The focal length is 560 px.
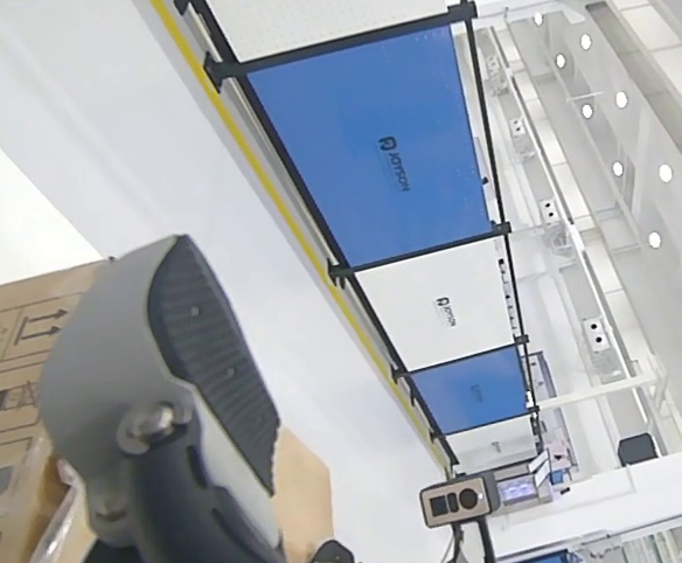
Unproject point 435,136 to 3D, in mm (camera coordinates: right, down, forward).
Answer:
(474, -753, 2837)

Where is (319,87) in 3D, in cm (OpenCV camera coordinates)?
(-10.4, -90.7, 265.1)

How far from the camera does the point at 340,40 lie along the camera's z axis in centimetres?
247.0

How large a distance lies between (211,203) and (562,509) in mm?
5094

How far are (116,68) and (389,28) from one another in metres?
1.12

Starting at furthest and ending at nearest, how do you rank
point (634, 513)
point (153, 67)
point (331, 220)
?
point (634, 513), point (331, 220), point (153, 67)

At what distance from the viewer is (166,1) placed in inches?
90.71

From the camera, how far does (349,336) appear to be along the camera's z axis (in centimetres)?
371.2

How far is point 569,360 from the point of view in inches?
264.14

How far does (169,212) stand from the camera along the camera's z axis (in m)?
2.01

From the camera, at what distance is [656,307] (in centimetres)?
641.9

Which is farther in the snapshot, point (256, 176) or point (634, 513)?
point (634, 513)

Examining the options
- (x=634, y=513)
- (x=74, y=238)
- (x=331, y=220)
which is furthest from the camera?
(x=634, y=513)

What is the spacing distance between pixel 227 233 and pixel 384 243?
1297 mm

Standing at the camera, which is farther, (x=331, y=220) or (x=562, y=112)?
(x=562, y=112)

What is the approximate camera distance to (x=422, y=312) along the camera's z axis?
396.3 centimetres

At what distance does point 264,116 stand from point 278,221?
1.735 feet

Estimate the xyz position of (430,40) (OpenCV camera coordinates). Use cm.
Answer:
(38.5, -108.8, 244.1)

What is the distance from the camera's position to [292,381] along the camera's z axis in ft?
8.74

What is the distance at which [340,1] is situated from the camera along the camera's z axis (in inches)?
91.92

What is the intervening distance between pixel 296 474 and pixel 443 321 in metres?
3.67

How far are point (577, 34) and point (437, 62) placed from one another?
5920 millimetres

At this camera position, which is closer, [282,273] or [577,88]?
[282,273]
